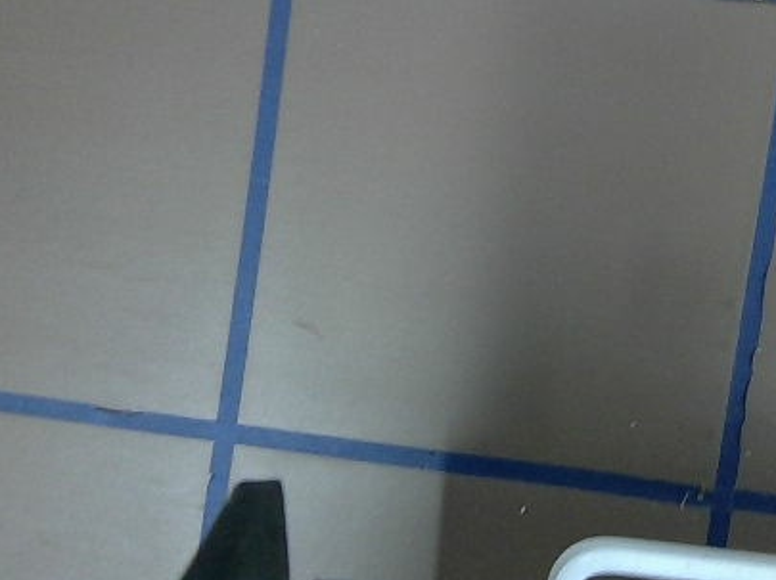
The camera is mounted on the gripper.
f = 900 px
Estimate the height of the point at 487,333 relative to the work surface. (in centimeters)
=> Its height is 0.0 cm.
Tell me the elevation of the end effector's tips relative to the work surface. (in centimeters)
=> The tips are 26.5 cm up.
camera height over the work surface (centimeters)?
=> It's 42.3 cm up.
